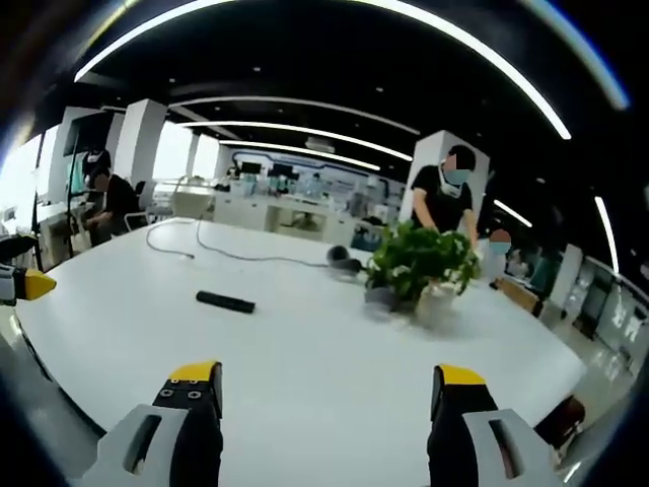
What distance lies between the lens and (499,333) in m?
0.578

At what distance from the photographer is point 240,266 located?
0.677 m

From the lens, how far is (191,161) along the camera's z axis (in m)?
3.976

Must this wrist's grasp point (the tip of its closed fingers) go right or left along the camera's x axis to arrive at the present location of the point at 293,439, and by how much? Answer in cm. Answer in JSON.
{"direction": "left", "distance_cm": 5.2}

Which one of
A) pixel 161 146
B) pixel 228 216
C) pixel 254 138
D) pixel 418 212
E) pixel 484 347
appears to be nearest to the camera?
pixel 484 347

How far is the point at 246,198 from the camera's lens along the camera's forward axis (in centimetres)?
253.1

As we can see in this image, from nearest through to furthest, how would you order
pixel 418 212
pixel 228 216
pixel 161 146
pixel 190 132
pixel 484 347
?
1. pixel 484 347
2. pixel 418 212
3. pixel 228 216
4. pixel 161 146
5. pixel 190 132

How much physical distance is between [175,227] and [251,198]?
182.7 centimetres

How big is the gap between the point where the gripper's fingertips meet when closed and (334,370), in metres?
0.263

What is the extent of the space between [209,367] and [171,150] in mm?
5216

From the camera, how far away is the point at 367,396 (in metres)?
0.305

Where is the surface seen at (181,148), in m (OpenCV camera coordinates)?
(-3.317, -2.634, 3.593)

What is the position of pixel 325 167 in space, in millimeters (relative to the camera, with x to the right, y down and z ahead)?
(1, -2342, 4928)

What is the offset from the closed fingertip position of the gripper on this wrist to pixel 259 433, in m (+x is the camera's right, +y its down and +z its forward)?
(-0.097, 0.166, 0.075)

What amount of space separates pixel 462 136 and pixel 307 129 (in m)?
3.049

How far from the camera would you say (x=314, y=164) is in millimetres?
4944

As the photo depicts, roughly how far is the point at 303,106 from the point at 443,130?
2.328m

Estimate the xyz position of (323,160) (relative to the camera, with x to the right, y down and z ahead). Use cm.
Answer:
(-2.4, -254.9, 493.0)

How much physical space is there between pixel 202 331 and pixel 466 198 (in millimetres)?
1656

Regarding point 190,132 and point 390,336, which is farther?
point 190,132

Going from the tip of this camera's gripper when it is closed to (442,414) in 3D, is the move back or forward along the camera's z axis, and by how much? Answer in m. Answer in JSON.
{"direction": "back", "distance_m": 0.066}

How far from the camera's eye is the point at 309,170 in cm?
491.0

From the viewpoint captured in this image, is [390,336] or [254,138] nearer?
[390,336]

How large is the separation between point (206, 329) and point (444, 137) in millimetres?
3350

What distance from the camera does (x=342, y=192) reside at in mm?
4810

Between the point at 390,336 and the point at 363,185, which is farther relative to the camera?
the point at 363,185

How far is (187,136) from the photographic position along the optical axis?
11.906ft
